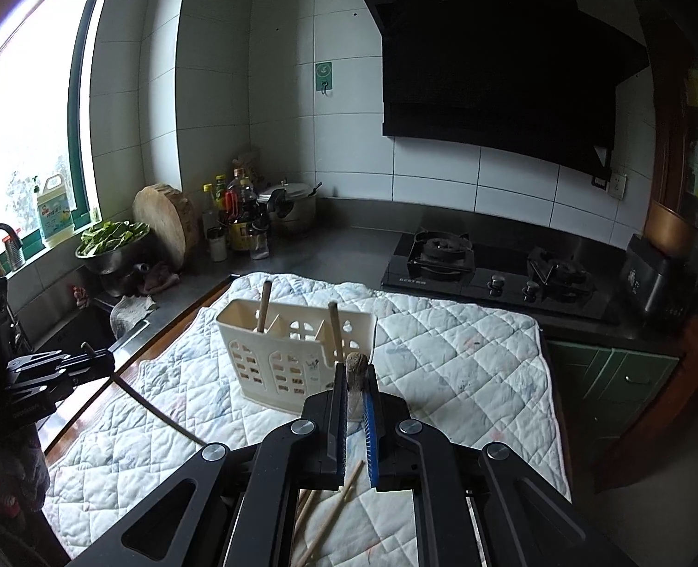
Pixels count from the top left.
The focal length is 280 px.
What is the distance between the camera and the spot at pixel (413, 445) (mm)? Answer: It's 68 mm away.
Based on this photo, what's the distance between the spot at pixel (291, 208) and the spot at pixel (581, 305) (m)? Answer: Just about 1.006 m.
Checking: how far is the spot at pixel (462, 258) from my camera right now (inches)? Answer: I'd say 32.2 in.
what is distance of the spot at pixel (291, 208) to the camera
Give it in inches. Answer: About 38.3 in from the camera.
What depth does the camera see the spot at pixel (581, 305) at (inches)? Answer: 24.9 in, roughly.
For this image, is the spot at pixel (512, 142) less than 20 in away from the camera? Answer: no
